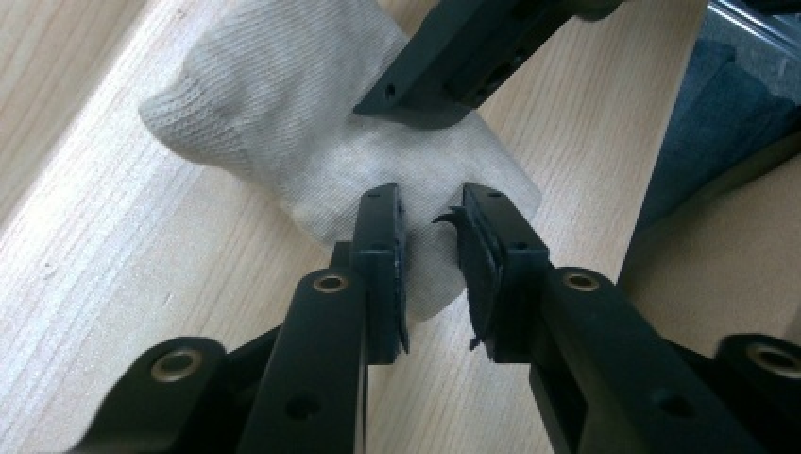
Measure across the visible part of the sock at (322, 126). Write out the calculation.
Real size ~ 7.1 cm
Endpoints: (219, 23), (456, 260)
Size in pixels = sqrt((456 - 219)**2 + (260 - 23)**2) = 335 px
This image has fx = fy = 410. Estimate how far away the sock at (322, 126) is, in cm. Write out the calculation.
Distance = focal length * real size / size in pixels = 410 * 7.1 / 335 = 8.7 cm
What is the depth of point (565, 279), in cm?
7.1
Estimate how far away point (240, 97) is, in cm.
6.9
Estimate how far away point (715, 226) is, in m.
0.169
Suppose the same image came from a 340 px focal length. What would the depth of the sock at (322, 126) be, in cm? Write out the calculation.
Distance = focal length * real size / size in pixels = 340 * 7.1 / 335 = 7.2 cm
